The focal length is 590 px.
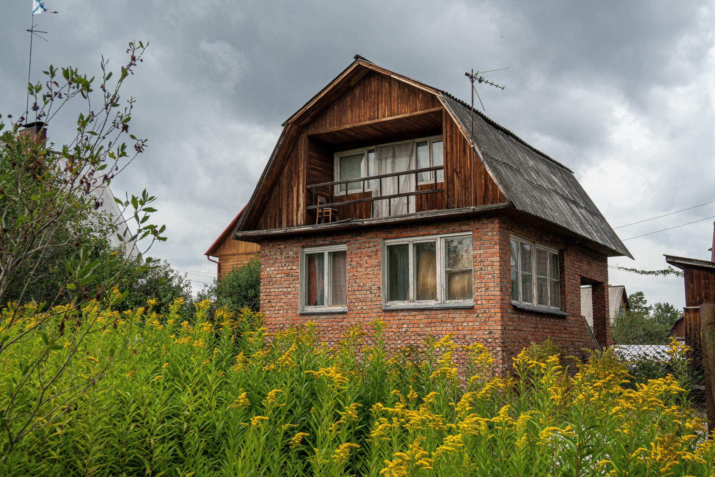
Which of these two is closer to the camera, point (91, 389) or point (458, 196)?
point (91, 389)

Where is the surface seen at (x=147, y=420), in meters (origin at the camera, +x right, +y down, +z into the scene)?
(-1.71, 1.48, 4.81)

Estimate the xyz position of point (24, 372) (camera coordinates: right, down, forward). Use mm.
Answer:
(-2104, 847, 3768)

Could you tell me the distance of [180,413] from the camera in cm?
502

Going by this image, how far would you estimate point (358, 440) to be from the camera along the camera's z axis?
5456 millimetres

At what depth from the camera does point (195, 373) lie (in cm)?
557

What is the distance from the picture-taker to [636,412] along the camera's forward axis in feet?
14.2

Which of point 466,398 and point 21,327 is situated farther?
point 21,327

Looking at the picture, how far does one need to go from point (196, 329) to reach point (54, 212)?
9.33ft

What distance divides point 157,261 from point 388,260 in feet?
30.5

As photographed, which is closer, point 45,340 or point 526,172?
point 45,340

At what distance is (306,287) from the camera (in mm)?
14724

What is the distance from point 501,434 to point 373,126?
1128 centimetres

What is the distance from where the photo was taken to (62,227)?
212 inches

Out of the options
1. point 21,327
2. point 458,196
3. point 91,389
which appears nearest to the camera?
point 91,389

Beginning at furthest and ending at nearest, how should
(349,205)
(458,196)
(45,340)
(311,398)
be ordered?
(349,205)
(458,196)
(311,398)
(45,340)

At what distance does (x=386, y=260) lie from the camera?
13452 mm

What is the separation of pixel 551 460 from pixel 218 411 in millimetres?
2670

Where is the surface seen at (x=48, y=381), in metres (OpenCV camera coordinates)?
(-2.55, 1.18, 4.91)

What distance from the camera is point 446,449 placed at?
143 inches

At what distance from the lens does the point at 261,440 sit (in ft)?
12.7

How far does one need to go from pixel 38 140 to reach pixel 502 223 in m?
9.17

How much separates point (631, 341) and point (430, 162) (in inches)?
658
